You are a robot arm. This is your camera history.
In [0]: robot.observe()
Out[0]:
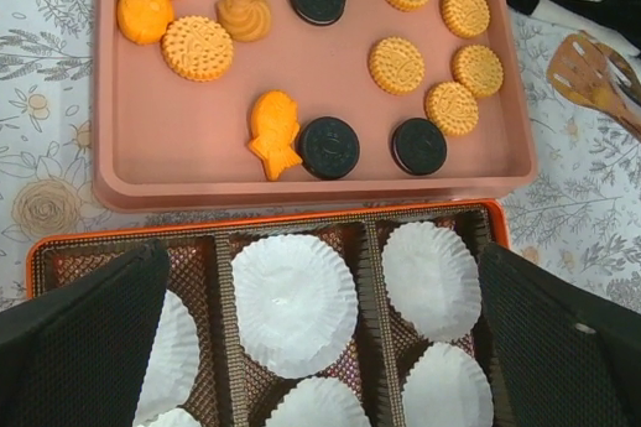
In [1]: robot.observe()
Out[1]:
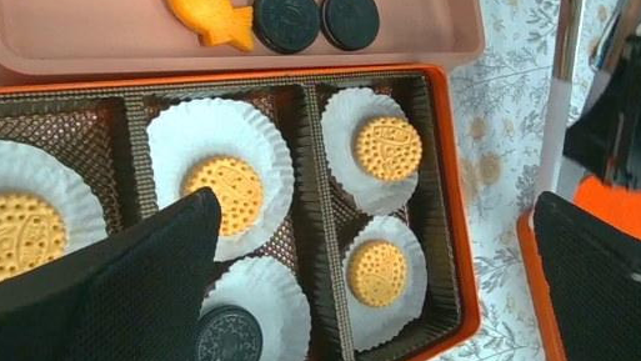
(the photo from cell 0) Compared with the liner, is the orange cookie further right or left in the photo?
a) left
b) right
b)
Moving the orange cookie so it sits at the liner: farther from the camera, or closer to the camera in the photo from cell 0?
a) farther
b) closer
b)
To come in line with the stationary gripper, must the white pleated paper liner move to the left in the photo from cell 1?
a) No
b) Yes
a)
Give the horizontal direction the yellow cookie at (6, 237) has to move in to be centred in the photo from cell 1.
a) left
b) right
b)
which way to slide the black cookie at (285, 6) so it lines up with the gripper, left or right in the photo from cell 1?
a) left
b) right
b)
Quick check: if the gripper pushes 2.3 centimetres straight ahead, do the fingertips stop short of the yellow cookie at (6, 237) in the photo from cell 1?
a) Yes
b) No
a)
